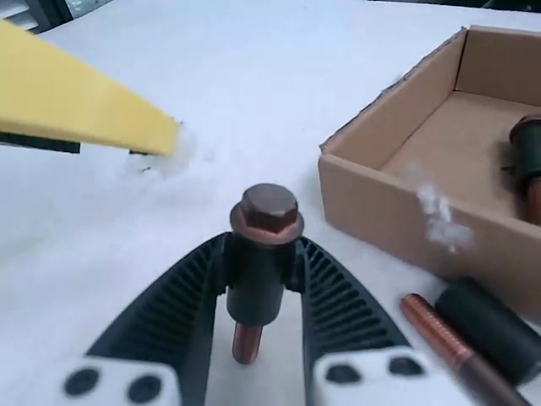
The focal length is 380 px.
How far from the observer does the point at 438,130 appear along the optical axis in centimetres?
23.7

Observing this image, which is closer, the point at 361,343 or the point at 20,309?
the point at 361,343

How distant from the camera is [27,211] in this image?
243mm

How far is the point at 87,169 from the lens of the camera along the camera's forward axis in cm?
27.2

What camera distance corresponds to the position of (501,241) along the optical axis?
0.124 meters

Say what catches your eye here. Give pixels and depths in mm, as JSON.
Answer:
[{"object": "cardboard box", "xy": [380, 198], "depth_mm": 149}, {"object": "loose copper bolt", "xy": [440, 334], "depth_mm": 133}, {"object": "black sleeve", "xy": [490, 326], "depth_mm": 126}]

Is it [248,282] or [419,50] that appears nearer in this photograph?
[248,282]

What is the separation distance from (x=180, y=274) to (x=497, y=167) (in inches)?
7.07

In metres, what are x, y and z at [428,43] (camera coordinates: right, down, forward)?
(0.140, -0.150, 0.358)

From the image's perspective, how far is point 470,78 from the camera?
24.9cm

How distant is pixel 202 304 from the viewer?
0.320 ft

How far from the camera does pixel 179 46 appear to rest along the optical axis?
18.21 inches

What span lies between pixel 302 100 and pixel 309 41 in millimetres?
140

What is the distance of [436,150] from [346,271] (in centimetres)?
14.6

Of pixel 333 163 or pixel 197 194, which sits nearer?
pixel 333 163

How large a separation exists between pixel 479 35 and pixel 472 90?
34 millimetres

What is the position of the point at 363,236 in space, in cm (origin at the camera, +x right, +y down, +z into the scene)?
(3.8, 1.5, 17.4)

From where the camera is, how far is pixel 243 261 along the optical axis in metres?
0.112
